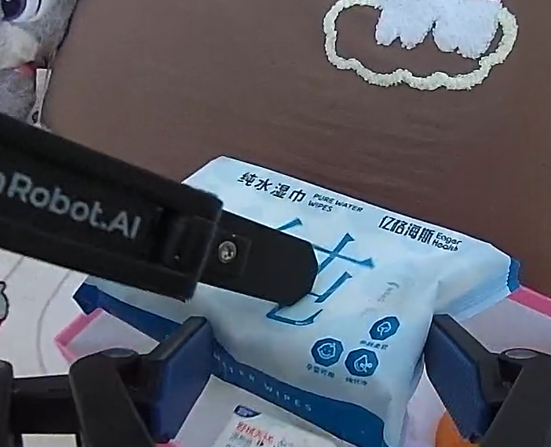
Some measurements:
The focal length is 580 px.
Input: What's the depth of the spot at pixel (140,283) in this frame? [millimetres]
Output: Around 96 mm.
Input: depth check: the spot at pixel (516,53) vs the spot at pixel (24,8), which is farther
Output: The spot at pixel (24,8).
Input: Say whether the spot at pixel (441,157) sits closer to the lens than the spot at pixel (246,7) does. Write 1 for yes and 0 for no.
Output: 1
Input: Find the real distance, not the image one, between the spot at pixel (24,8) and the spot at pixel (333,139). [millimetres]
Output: Around 362 mm.
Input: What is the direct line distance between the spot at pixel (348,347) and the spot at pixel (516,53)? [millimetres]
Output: Around 306 mm.
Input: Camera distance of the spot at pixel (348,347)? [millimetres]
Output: Around 126 mm.
